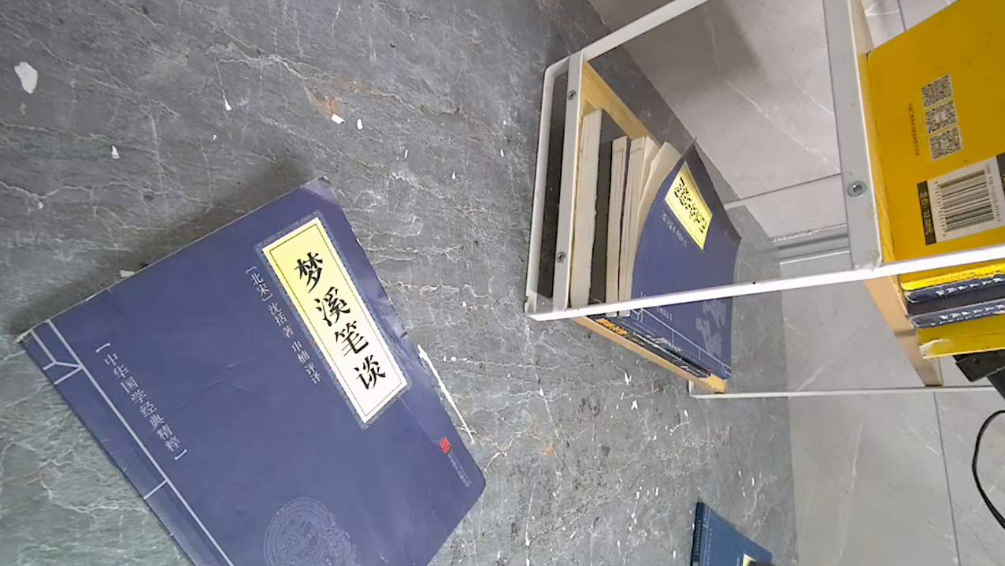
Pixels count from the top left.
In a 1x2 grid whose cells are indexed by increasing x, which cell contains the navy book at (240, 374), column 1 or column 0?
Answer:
Column 0
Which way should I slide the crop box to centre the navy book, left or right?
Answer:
Left
